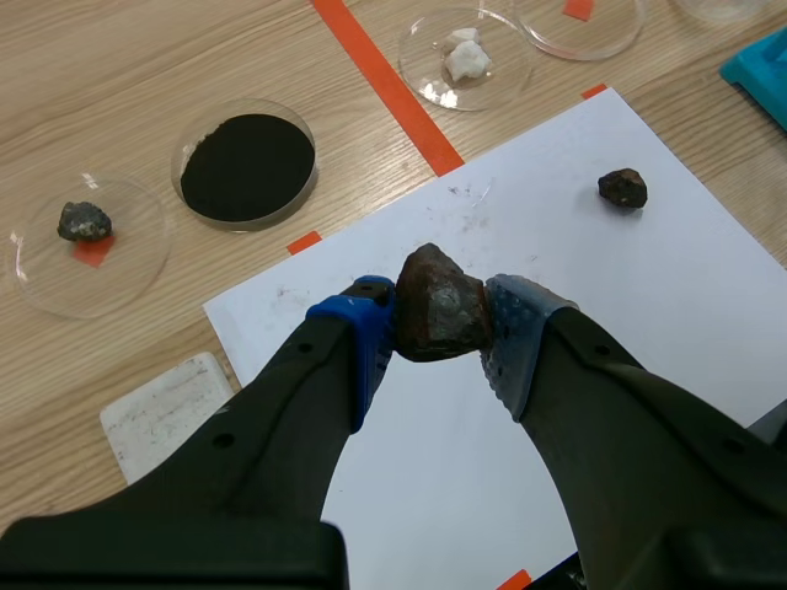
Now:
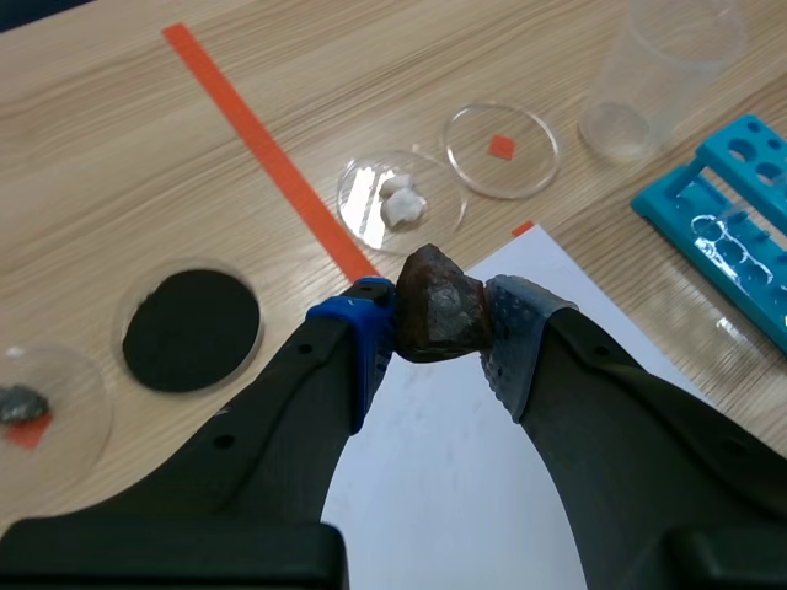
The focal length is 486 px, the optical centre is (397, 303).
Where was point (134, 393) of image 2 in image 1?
[190, 224]
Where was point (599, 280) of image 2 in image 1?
[675, 147]
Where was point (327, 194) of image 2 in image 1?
[389, 49]
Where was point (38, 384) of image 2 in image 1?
[103, 210]
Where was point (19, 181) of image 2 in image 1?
[87, 27]
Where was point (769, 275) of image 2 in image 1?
out of view
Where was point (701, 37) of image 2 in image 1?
out of view
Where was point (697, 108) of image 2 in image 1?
out of view
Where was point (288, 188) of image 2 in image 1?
[349, 42]
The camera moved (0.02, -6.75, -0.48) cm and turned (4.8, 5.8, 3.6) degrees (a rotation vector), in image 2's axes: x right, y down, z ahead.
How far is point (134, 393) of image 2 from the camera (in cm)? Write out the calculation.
Match in image 1: (190, 224)
Lens distortion: small
With the camera's turn undone = (190, 224) rotated by (-4.8, -5.8, -3.6) degrees = (128, 278)
Disparity in y = 278 - 393 = -115 px
Pixels from centre = 278 - 303 = -25 px
Depth = (focal length * move down - pixels from centre * move ahead) / disparity = (486 * (-6.75) - (-25) * (-0.48)) / (-115) = (-3280.5 - 12) / (-115) = -3292.5 / (-115) = 28.6 cm
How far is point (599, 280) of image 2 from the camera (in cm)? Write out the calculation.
Match in image 1: (675, 147)
Lens distortion: small
With the camera's turn undone = (675, 147) rotated by (-4.8, -5.8, -3.6) degrees = (599, 183)
Disparity in y = 183 - 280 = -97 px
Pixels from centre = 183 - 303 = -120 px
Depth = (focal length * move down - pixels from centre * move ahead) / disparity = (486 * (-6.75) - (-120) * (-0.48)) / (-97) = (-3280.5 - 57.6) / (-97) = -3338.1 / (-97) = 34.4 cm
